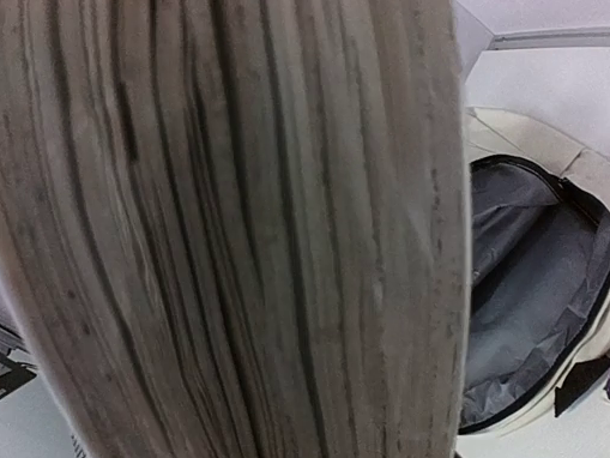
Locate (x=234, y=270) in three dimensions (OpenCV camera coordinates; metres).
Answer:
(-0.009, 0.005, 0.053)

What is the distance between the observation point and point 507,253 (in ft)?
1.354

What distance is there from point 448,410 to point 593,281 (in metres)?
0.344

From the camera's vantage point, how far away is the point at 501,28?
2.244ft

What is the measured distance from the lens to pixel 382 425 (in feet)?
0.194

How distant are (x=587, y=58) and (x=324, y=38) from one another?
0.597 m

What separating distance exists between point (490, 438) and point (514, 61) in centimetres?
58.6

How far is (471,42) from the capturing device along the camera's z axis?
2.382 ft

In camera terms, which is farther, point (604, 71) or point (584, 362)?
point (604, 71)

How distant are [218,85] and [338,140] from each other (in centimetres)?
1.7

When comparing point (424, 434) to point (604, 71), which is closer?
point (424, 434)

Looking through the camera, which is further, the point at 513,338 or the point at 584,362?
the point at 513,338

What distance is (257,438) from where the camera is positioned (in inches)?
2.24

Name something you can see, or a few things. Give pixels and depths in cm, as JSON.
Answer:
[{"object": "page block", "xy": [215, 239], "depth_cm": 5.2}]

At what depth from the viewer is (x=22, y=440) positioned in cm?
127.7

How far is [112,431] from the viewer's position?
0.173 ft

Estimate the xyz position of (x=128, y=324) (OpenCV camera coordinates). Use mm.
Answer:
(-24, 13, 52)

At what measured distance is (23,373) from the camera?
816 mm
